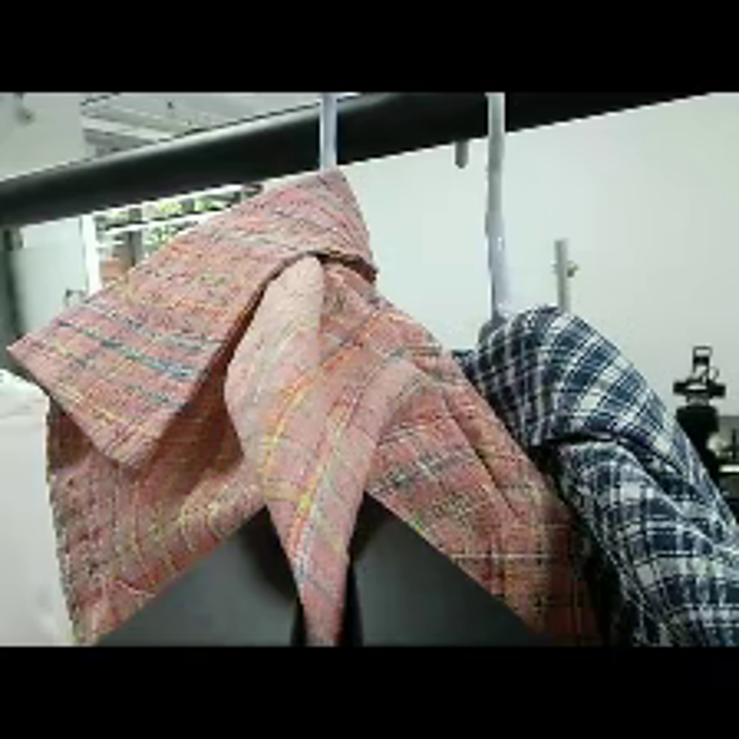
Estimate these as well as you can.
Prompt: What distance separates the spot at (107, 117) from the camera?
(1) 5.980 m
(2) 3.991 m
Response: (2) 3.991 m

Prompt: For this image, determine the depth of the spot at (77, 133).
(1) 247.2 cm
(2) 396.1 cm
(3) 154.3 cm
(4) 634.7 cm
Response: (2) 396.1 cm

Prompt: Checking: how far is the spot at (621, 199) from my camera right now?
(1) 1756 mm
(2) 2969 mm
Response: (2) 2969 mm

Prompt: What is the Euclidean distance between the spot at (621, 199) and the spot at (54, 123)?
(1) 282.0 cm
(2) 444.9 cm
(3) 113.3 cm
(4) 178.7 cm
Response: (1) 282.0 cm

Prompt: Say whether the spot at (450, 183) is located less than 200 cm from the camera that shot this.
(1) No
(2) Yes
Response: (1) No

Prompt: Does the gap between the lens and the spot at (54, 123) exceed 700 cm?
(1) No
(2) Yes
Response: (1) No

